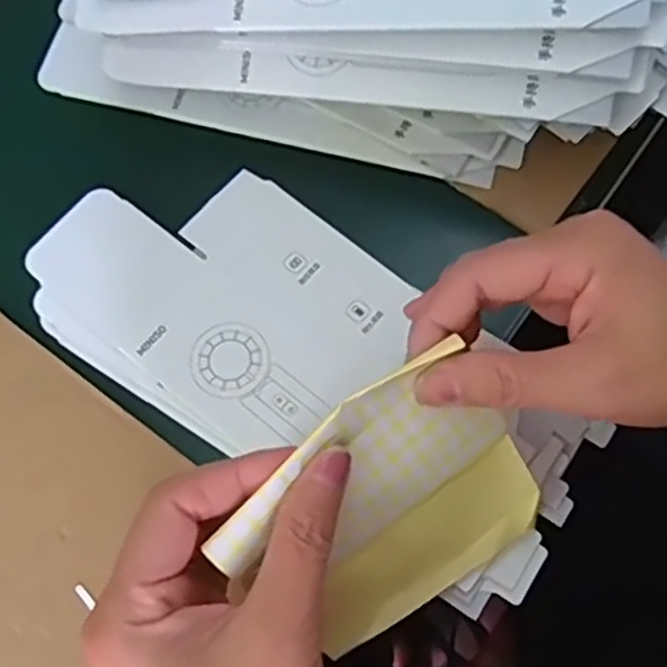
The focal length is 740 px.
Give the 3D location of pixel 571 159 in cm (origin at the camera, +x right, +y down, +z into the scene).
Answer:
(13.1, -9.5, 40.2)

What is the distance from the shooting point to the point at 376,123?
1.344 ft

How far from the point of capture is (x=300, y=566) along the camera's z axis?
0.244m

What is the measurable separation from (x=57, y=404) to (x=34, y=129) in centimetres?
16.7

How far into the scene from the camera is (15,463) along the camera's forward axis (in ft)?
1.229

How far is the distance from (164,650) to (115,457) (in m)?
0.155

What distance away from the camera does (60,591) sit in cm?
35.0

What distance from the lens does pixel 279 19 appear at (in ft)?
1.156

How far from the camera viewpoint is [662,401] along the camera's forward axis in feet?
0.823

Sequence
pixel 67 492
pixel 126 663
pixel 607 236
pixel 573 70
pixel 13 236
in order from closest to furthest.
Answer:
pixel 126 663
pixel 607 236
pixel 573 70
pixel 67 492
pixel 13 236

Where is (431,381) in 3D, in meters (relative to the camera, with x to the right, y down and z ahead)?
(0.036, 0.018, 0.271)

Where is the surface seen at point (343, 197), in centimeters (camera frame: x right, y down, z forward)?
(0.9, -10.9, 60.0)

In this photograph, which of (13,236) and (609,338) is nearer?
(609,338)

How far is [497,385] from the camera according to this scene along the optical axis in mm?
263

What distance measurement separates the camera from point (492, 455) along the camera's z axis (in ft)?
0.990

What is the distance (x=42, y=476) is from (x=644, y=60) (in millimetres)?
345

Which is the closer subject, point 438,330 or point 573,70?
point 438,330

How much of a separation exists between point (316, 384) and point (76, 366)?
12.5 cm

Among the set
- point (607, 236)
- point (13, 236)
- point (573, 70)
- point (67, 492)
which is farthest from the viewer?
point (13, 236)

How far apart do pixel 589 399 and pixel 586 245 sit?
0.175 feet

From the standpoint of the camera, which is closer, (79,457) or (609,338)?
(609,338)

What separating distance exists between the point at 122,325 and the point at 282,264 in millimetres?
87

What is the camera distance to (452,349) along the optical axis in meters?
0.267
